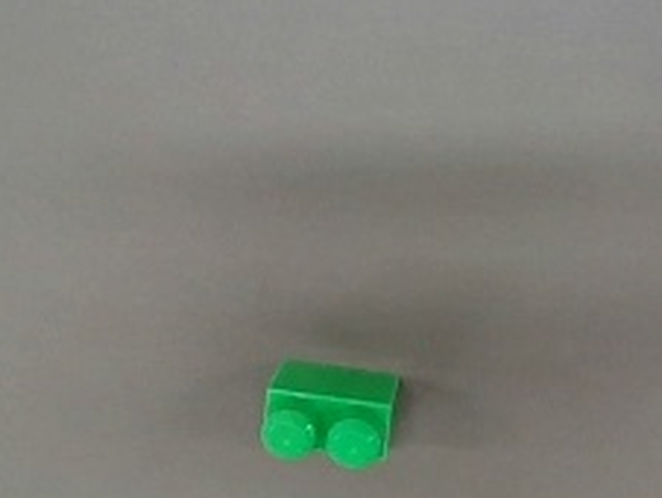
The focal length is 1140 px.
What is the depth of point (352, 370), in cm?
59.5
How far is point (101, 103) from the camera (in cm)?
57.2
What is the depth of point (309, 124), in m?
0.569
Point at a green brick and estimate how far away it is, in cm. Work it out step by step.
Pixel: (329, 408)
Edge pixels: (268, 406), (390, 423)
Apparent size = √((390 − 268)² + (423 − 406)²) = 123 px
True size ≈ 6.2 cm
Depth = focal length × true size / apparent size = 1140 × 6.2 / 123 = 57.5 cm
